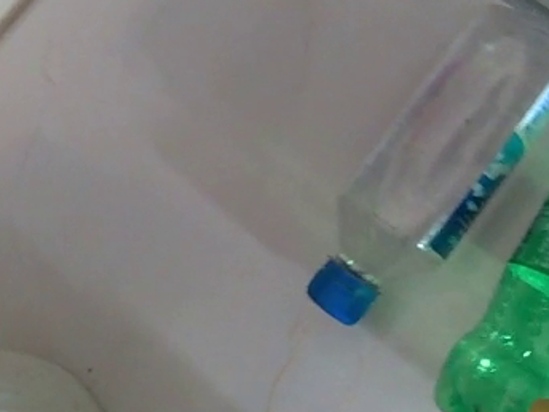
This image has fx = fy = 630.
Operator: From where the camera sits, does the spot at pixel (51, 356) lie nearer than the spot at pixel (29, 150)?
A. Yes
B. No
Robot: A
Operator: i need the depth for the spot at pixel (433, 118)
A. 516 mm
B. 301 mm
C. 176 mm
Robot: B
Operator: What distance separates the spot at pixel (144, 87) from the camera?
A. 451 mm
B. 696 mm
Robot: A
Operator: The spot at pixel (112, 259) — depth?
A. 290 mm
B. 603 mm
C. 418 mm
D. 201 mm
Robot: C
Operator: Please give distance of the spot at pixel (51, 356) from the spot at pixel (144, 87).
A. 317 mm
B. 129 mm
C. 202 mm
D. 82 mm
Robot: C
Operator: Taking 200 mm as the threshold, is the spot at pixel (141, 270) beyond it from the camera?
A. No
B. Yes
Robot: B
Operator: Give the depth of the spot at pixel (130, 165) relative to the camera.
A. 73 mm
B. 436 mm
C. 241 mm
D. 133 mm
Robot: B
